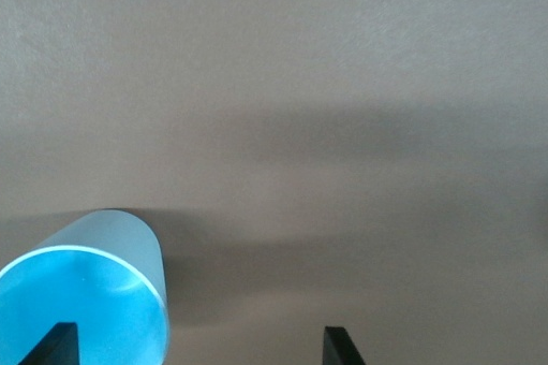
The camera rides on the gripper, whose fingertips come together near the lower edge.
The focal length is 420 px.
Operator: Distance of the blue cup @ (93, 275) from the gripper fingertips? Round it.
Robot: 4 in away.
